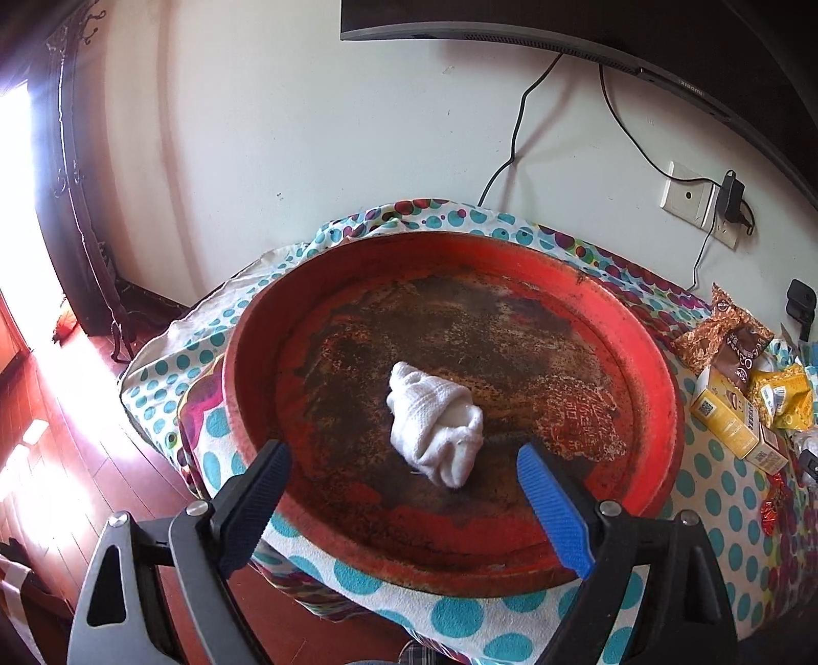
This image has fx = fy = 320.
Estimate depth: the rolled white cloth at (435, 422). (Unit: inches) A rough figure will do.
About 6 inches.

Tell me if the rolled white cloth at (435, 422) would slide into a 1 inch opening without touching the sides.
No.

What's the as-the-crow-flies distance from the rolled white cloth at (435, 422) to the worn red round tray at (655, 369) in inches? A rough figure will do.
About 7 inches.

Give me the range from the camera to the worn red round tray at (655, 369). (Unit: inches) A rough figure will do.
About 8 inches.

